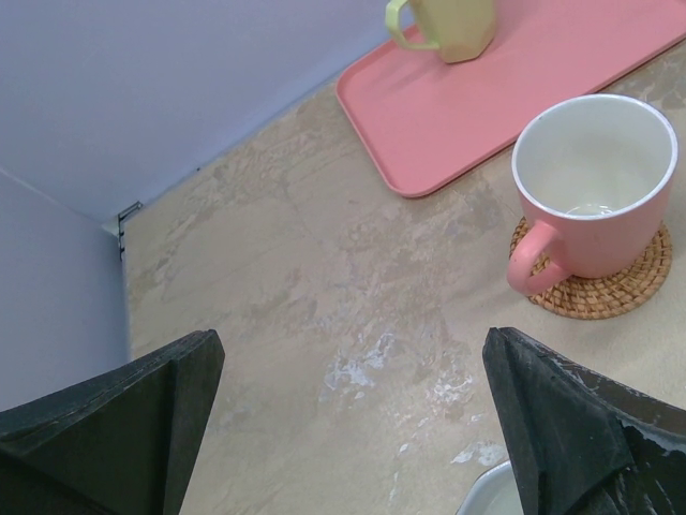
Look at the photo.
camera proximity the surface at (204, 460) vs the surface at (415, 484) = surface at (415, 484)
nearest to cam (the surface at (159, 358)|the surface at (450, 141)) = surface at (159, 358)
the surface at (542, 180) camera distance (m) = 0.28
